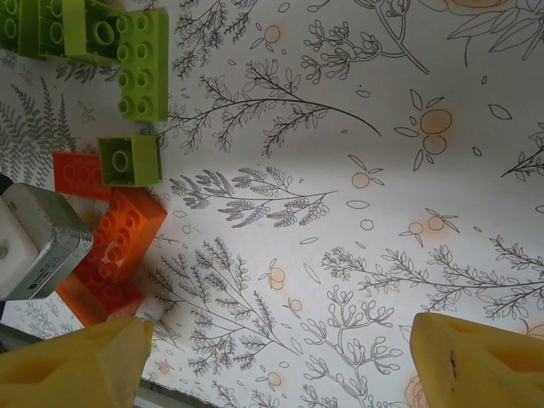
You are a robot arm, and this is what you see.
Query: With pixel rows counted downward from the top edge, which has the larger row number, the green lego at (129,157) or the orange brick at (97,301)?
Result: the orange brick
Query: If you ran np.fliplr on the photo, which side would the green lego at (129,157) appear on, right or left?
Result: right
Query: For the quickest grab of the orange brick at (97,301), should the gripper parked at the right or left edge of the picture be used?
Result: left
Query: Imagine wiping the image blank with a sideways stroke beginning at the left border. Does the orange brick at (97,301) vanish ahead of the centre point?
Result: yes
